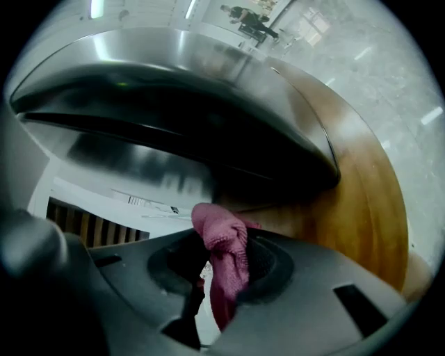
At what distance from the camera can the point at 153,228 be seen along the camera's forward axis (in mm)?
830

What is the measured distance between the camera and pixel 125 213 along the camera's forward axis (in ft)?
2.736

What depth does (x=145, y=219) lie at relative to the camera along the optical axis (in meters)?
0.898

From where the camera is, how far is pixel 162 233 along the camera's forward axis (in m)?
0.839
